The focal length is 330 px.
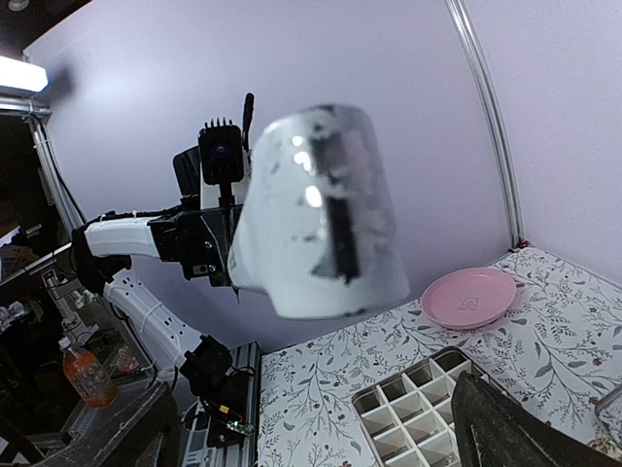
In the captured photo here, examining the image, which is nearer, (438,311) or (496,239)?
(438,311)

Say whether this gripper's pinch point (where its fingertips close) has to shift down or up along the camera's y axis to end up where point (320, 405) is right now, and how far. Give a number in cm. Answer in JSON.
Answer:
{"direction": "down", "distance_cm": 24.1}

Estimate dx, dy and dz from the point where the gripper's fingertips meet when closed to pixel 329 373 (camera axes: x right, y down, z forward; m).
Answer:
(0.032, 0.213, 0.490)

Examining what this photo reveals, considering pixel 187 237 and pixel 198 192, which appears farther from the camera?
pixel 198 192

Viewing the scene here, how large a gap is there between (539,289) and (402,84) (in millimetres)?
521

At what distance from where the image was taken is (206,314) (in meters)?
0.76

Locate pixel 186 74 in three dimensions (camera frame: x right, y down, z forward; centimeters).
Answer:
(-26.5, -33.0, 61.1)

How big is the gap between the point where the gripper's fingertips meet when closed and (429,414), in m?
0.35

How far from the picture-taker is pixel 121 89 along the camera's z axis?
0.60 meters

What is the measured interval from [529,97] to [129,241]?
787 mm

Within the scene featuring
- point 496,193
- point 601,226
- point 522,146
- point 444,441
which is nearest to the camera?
point 444,441

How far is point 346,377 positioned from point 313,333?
22.3cm

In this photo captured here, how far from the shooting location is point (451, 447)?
0.32m

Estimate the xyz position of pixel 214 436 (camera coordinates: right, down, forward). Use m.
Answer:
(-0.170, 0.355, 0.483)

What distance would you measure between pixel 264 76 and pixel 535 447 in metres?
0.70

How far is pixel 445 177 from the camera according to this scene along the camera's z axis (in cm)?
72.5

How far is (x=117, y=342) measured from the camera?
1.05 m

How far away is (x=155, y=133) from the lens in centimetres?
63.5

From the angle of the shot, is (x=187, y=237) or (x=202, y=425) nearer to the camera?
(x=187, y=237)

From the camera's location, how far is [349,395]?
51.0 cm

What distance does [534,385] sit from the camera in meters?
0.37

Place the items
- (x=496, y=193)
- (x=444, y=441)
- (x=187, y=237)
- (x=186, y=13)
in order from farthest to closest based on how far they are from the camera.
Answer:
(x=496, y=193)
(x=186, y=13)
(x=444, y=441)
(x=187, y=237)

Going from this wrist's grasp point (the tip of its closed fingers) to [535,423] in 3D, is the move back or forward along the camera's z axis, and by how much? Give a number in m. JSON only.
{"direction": "back", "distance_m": 0.035}

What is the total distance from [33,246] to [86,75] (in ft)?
1.62

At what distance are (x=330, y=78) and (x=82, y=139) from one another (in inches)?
22.79

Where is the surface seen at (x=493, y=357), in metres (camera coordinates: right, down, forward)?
(0.292, 0.203, 0.455)

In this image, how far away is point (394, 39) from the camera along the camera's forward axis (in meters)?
0.63
